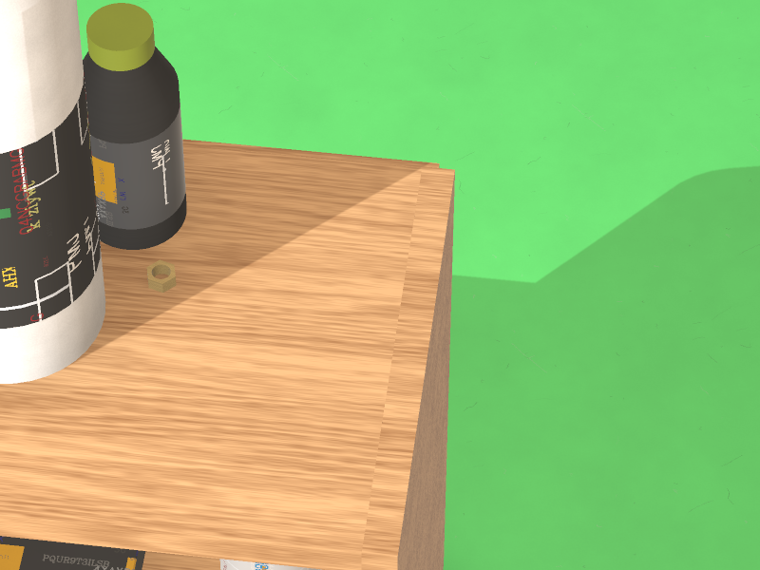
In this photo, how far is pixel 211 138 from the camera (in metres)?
2.06

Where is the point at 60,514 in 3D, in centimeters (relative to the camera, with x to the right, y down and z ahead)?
(-14.1, 10.1, 147.3)

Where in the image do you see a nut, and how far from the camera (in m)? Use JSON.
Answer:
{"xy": [159, 270], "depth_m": 1.559}

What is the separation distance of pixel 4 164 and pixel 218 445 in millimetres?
175

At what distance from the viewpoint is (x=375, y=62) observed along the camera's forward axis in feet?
6.90

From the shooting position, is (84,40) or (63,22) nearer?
(63,22)

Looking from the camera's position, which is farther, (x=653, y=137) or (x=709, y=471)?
(x=653, y=137)

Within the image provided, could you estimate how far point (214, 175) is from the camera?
1601 millimetres

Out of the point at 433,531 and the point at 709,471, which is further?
the point at 709,471

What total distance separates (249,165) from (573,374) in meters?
0.40

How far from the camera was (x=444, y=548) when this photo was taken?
184.5 cm

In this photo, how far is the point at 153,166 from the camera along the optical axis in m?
1.53

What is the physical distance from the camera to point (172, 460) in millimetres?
1492

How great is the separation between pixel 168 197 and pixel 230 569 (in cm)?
25.2

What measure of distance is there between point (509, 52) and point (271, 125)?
0.16 meters

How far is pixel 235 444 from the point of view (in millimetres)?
1498

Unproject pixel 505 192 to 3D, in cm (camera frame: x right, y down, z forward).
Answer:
(7.7, -5.6, 203.4)

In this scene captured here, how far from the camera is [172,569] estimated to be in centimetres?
183.6
